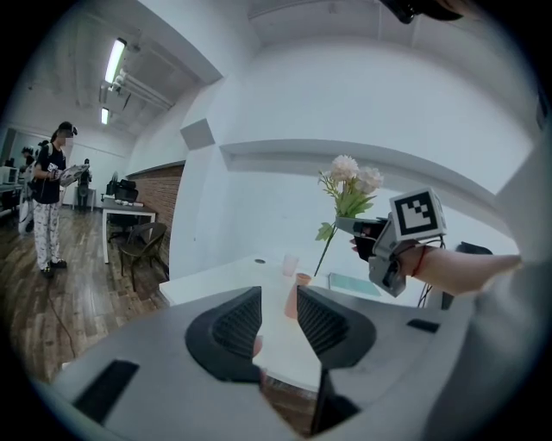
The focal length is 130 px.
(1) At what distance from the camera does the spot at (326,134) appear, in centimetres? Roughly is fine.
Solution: Roughly 58 cm from the viewpoint.
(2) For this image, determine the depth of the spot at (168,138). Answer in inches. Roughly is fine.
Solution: Maybe 55 in.
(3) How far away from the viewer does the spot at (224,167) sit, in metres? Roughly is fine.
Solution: 0.96 m from the camera.
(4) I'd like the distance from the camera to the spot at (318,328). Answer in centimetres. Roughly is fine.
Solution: Approximately 7 cm.
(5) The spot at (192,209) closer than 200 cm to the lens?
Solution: yes
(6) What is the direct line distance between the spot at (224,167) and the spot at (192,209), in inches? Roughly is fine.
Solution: approx 16 in
